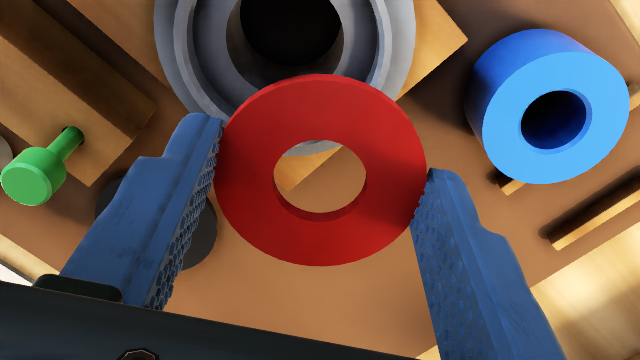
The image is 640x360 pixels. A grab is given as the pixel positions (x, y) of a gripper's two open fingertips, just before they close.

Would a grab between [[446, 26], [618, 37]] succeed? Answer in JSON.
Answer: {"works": false, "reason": "slips"}

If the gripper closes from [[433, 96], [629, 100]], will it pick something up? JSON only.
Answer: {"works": true}

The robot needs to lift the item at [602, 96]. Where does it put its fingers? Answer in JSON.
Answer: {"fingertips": [[459, 156], [613, 29]]}

